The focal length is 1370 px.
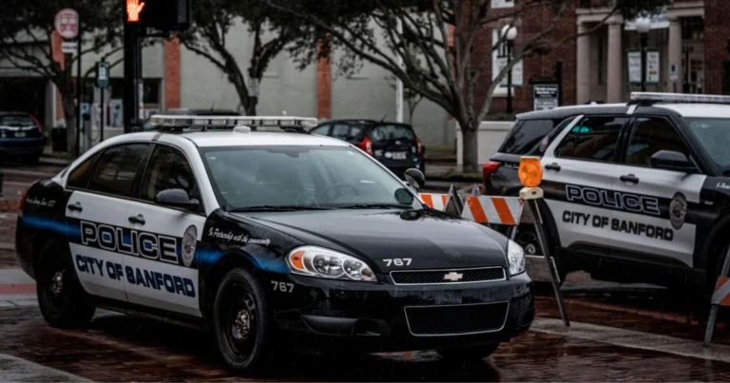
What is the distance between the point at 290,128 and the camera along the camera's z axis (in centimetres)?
1060

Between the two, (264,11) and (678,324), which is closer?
(678,324)

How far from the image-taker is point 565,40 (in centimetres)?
3728

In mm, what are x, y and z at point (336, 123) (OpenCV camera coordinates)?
(-705, -1722, 34594)

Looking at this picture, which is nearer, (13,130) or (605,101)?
(13,130)

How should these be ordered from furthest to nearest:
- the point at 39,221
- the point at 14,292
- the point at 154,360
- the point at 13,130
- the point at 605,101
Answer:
the point at 605,101
the point at 13,130
the point at 14,292
the point at 39,221
the point at 154,360

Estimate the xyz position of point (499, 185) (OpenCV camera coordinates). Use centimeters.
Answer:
(136, -6, 1390)

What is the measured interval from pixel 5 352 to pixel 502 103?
171 ft

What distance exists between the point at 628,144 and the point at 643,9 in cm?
2630

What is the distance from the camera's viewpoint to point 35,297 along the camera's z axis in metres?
12.6

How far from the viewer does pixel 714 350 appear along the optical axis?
9734 mm

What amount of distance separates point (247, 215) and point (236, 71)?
41650 mm

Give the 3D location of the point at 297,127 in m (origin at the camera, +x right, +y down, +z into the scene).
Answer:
(-0.52, -0.49, 10.59)

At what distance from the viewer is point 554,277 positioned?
36.4 ft

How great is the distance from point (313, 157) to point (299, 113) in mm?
60061

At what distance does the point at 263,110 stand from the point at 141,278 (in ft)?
195

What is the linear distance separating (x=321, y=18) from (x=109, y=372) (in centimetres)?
2910

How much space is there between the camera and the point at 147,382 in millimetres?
8227

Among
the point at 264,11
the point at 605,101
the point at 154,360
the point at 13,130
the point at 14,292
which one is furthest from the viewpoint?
the point at 605,101

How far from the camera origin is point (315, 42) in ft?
136

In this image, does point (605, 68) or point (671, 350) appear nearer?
point (671, 350)

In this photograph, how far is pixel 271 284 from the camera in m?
8.12

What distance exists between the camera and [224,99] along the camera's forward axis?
67688 mm
